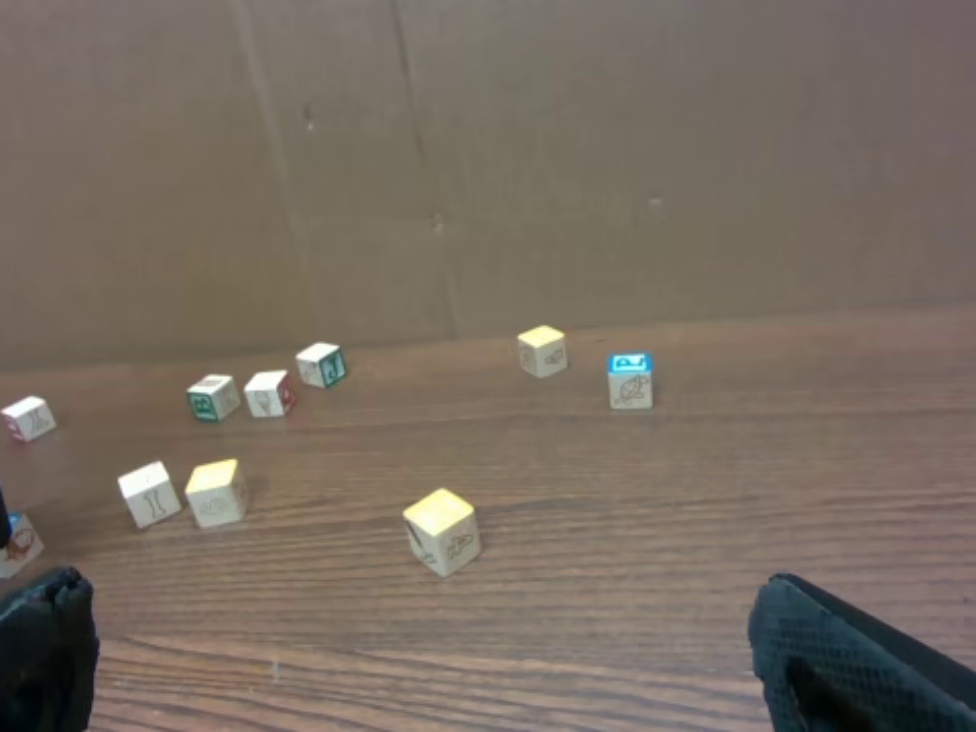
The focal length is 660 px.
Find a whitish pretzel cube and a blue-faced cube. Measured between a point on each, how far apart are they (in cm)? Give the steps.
Whitish pretzel cube: pixel (440, 517), depth ≈ 35.6 cm
Blue-faced cube: pixel (631, 364), depth ≈ 46.9 cm
Offset across the image ≈ 15.9 cm
Depth offset = 46.9 - 35.6 = 11.3 cm
Distance = √(offset across the image² + depth offset²) = √(15.9² + 11.3²) = 19.5 cm
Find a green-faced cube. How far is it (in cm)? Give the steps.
Location: (214, 395)
Opposite edges: (190, 405), (236, 390)
Span in pixels = √((236 - 190)² + (405 - 390)²) = 48 px
Real span ≈ 4.2 cm
Distance = focal length × real span / span in pixels = 660 × 4.2 / 48 = 57.8 cm
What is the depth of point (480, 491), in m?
0.421
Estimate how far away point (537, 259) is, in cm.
59.5
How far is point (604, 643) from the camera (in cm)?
30.0
